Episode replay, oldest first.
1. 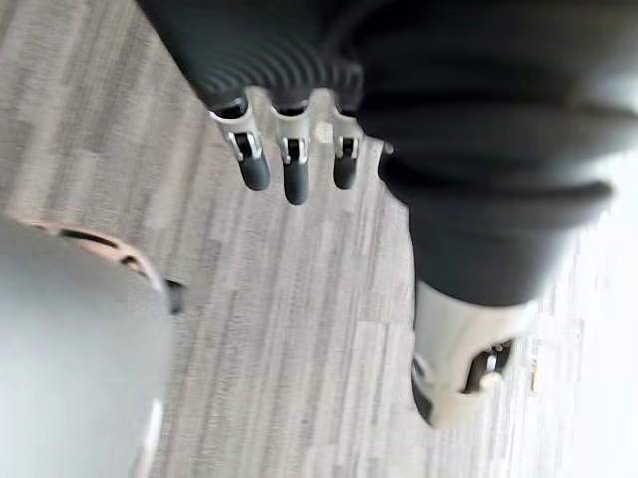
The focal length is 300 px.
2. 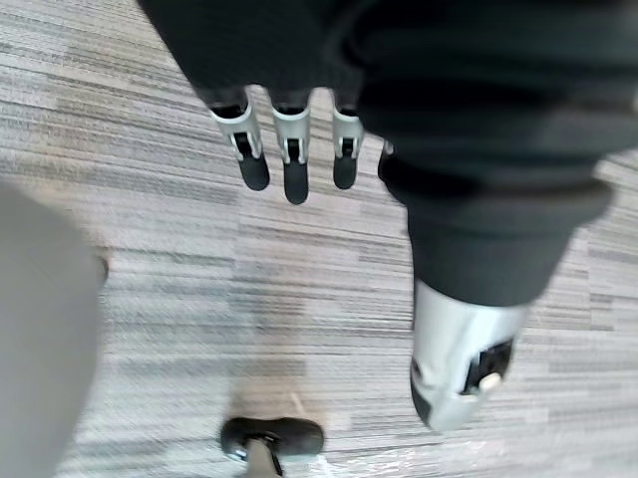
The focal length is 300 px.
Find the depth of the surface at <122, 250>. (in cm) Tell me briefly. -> The depth is 48.0 centimetres.
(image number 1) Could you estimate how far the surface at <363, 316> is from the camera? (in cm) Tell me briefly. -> The depth is 78.0 centimetres.
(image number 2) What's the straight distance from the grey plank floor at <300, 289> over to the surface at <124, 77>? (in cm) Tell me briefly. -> I'd say 47.1 centimetres.
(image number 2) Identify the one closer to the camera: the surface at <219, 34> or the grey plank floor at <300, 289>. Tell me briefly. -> The surface at <219, 34> is nearer.
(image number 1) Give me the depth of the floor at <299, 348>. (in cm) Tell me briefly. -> The camera is 69.3 centimetres from the floor at <299, 348>.
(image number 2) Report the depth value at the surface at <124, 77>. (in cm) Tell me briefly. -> Close to 50.7 centimetres.
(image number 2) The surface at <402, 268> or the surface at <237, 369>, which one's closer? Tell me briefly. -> the surface at <237, 369>
